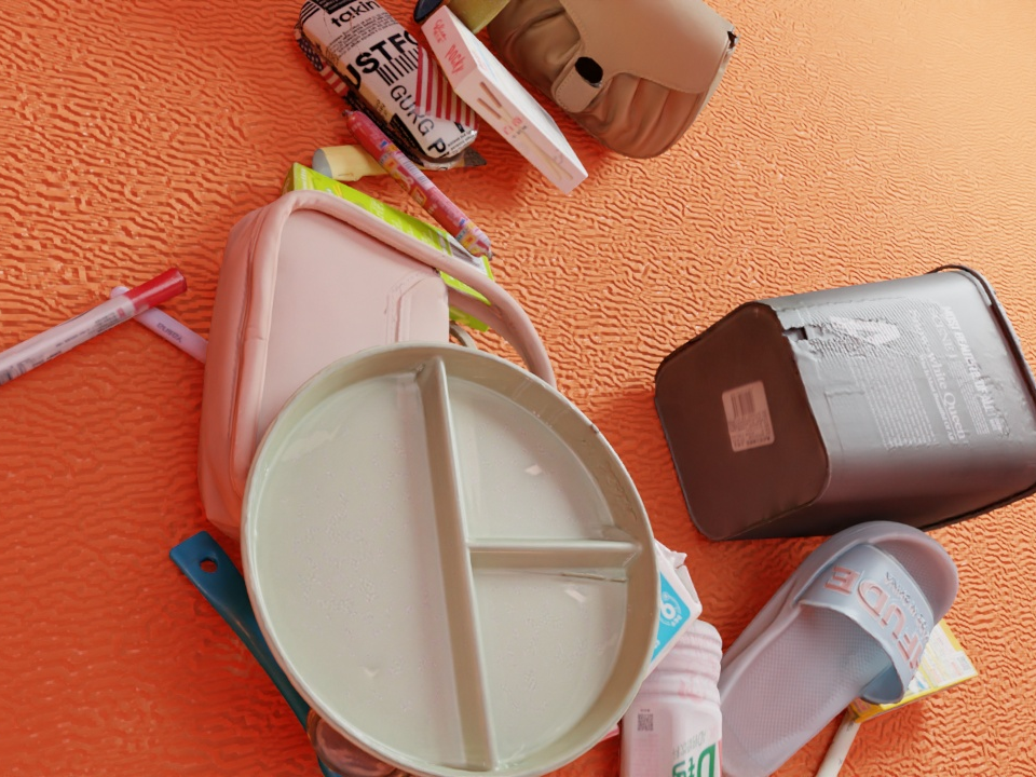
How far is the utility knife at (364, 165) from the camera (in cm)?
75.1
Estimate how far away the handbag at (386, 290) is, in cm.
59.6
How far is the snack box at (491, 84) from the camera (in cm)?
77.0
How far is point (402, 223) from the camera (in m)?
0.67
